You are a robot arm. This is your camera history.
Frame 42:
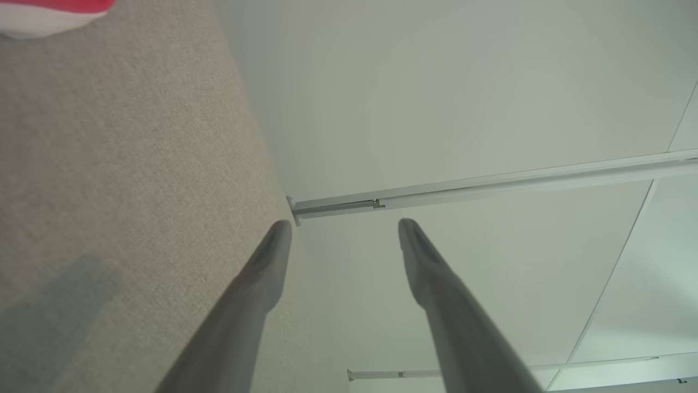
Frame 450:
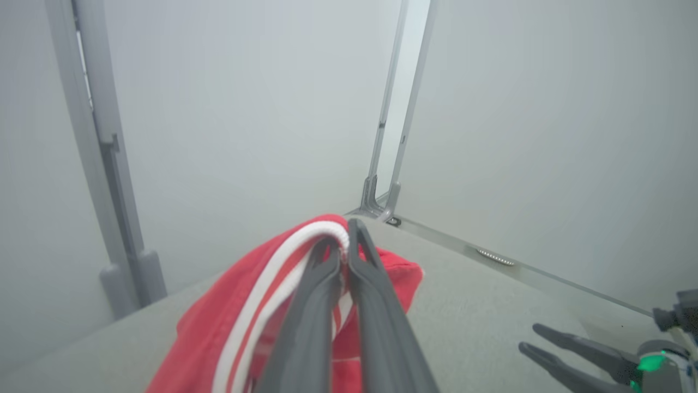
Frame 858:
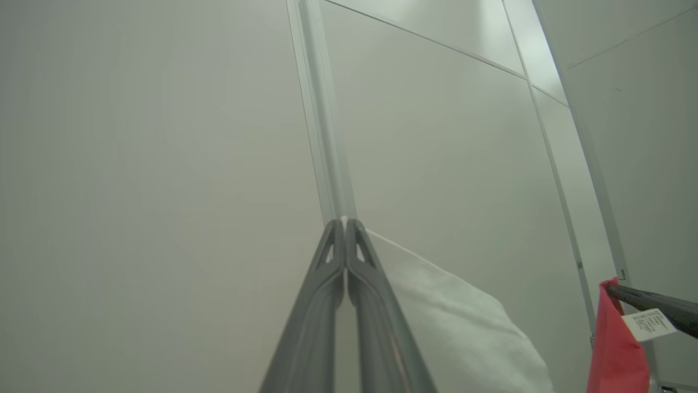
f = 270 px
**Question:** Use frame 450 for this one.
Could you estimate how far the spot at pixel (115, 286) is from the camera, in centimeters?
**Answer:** Looks like 54.3cm.

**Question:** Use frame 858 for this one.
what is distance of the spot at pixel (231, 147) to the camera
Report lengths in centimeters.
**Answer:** Estimated at 35.0cm.

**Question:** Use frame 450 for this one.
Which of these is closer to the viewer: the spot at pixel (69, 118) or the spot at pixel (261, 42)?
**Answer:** Should be the spot at pixel (69, 118).

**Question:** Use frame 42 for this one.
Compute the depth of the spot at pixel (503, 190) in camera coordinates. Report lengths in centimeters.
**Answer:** Its depth is about 70.7cm.

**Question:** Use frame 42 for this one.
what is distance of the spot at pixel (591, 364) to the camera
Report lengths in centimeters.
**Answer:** 109.9cm.

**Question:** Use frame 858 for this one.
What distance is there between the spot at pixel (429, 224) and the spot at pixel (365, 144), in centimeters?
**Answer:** About 20.2cm, straight-line.

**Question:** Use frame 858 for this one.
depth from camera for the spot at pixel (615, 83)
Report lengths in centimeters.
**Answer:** Roughly 83.2cm from the viewpoint.

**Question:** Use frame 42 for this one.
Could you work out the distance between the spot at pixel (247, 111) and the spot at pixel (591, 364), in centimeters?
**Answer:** Just about 162.6cm.

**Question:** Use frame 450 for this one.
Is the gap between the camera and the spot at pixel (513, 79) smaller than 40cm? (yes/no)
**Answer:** no

